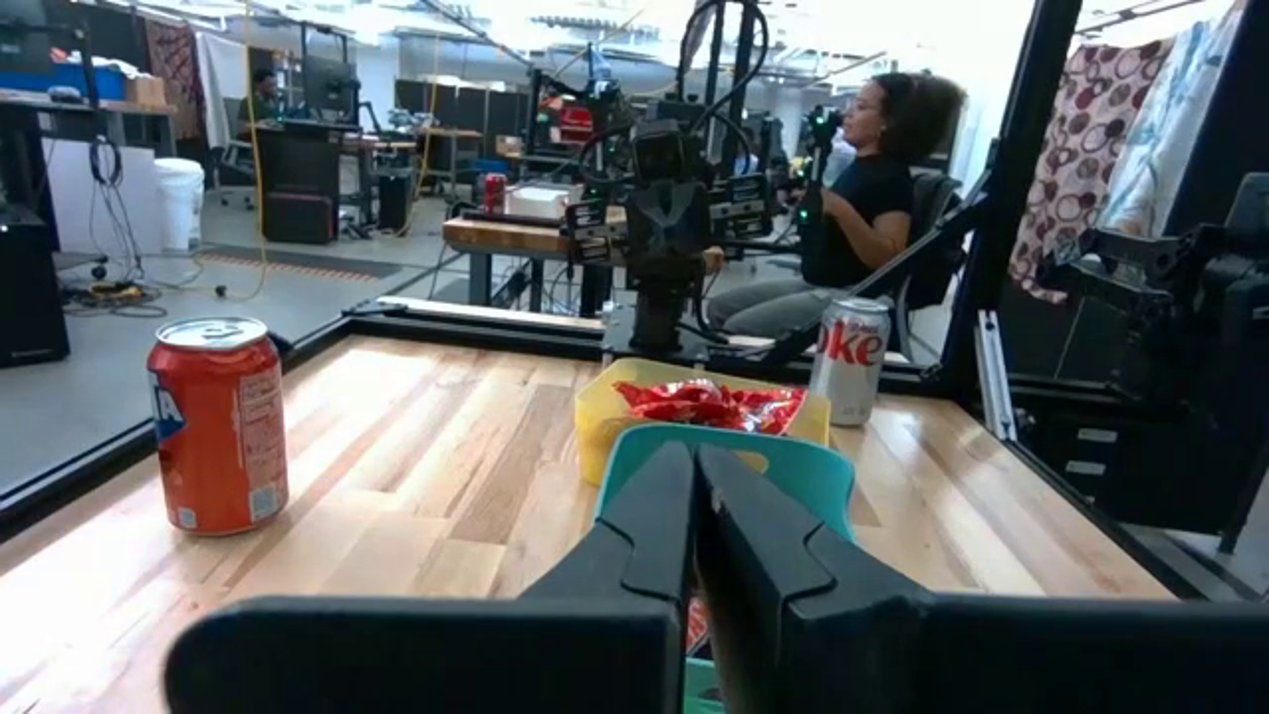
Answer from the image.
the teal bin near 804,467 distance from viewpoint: 41 cm
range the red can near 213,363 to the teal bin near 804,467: 35 cm
